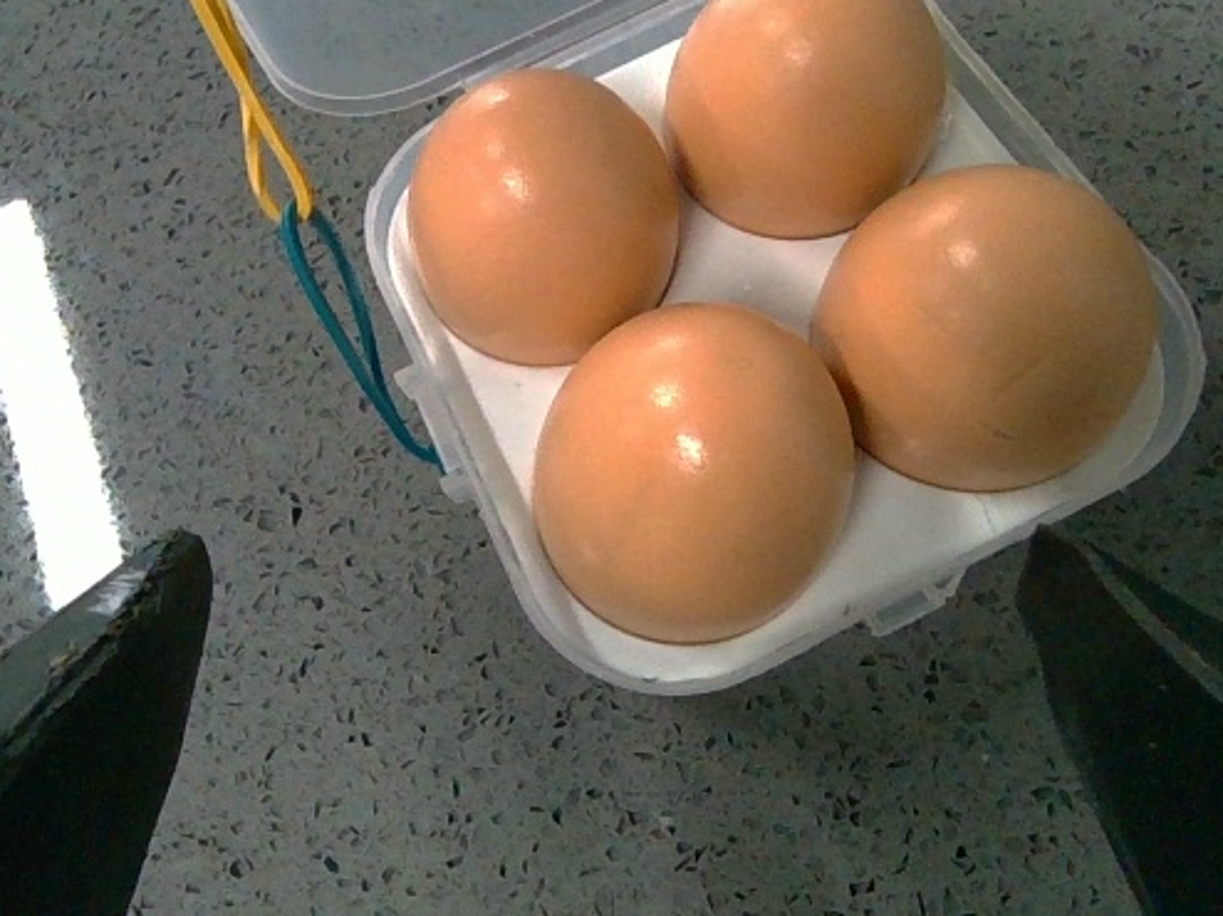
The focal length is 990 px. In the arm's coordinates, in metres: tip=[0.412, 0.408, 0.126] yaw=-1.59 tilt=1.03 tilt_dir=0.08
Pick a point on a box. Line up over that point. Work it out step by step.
Box: pixel (919, 550)
Spot straight below the gripper: (612, 629)
Offset right in the picture: about 0.042 m
Offset up in the picture: about 0.011 m
Picture right, in the arm's axes = (cos(yaw), sin(yaw)) = (cos(-1.59), sin(-1.59)) = (-0.019, -1.000)
Picture up, in the arm's axes = (-sin(yaw), cos(yaw)) = (1.000, -0.019)
Move = offset right * picture right + offset up * picture up = 0.042 * (-0.019, -1.000) + 0.011 * (1.000, -0.019) = (0.010, -0.042) m
New position = tip + move = (0.412, 0.408) + (0.010, -0.042) = (0.422, 0.366) m
Distance to move = sqrt(0.010^2 + (-0.042)^2) = 0.043 m
Lined up before the move (within 0.02 m)? 0.043 >= 0.02, so no
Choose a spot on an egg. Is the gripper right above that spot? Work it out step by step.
Egg: pixel (694, 469)
Spot straight below the gripper: (612, 629)
Offset right in the picture: about 0.011 m
Offset up in the picture: about 0.014 m
Picture right, in the arm's axes = (cos(yaw), sin(yaw)) = (cos(-1.59), sin(-1.59)) = (-0.019, -1.000)
Picture up, in the arm's axes = (-sin(yaw), cos(yaw)) = (1.000, -0.019)
Move = offset right * picture right + offset up * picture up = 0.011 * (-0.019, -1.000) + 0.014 * (1.000, -0.019) = (0.014, -0.011) m
New position = tip + move = (0.412, 0.408) + (0.014, -0.011) = (0.426, 0.397) m
Distance to move = sqrt(0.014^2 + (-0.011)^2) = 0.018 m
Lined up (within 0.02 m)? 0.018 < 0.02, so yes
